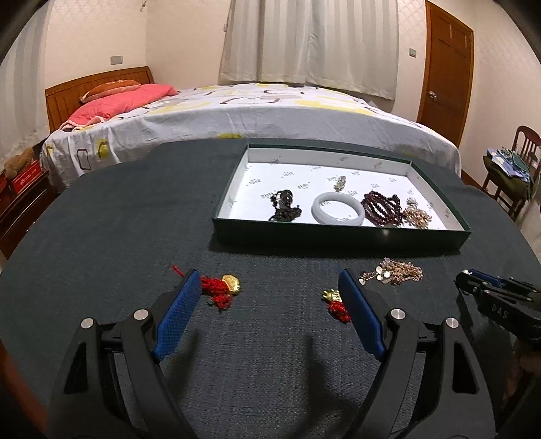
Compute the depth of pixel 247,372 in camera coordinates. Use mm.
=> 118
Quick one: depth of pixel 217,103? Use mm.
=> 666
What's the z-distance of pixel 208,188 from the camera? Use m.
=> 0.304
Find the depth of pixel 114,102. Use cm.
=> 81.2
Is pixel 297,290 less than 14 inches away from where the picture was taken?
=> Yes
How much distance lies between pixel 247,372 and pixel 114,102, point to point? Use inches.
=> 54.0
